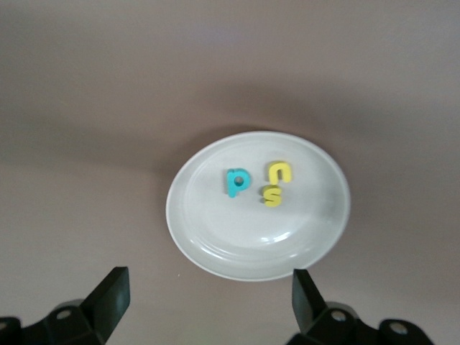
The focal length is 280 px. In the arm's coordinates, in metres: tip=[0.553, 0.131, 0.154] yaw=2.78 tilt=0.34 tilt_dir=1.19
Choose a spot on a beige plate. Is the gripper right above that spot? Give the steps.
Beige plate: pixel (215, 244)
Where the gripper would land: (221, 168)
Offset right in the picture ≈ -0.009 m
Offset up in the picture ≈ -0.106 m
Picture right, in the arm's axes = (cos(yaw), sin(yaw)) = (cos(2.78), sin(2.78)) = (-0.935, 0.354)
Picture up, in the arm's axes = (-sin(yaw), cos(yaw)) = (-0.354, -0.935)
Move = offset right × picture right + offset up × picture up = -0.009 × (-0.935, 0.354) + (-0.106) × (-0.354, -0.935) = (0.046, 0.096) m
Goal = tip + move = (0.553, 0.131) + (0.046, 0.096) = (0.599, 0.227) m
Distance to move = √(0.046² + 0.096²) = 0.106 m
Lined up (within 0.02 m)? 0.106 ≥ 0.02, so no
